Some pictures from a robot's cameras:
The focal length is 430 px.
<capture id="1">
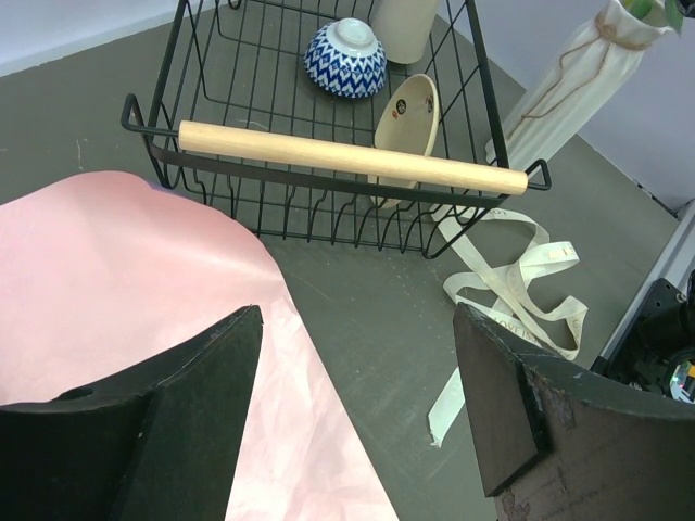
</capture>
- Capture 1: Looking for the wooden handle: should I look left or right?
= left
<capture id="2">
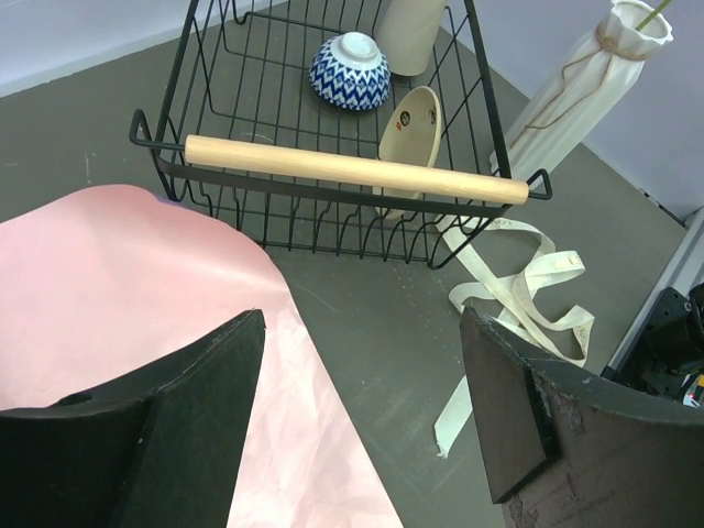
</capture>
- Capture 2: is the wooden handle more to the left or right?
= left
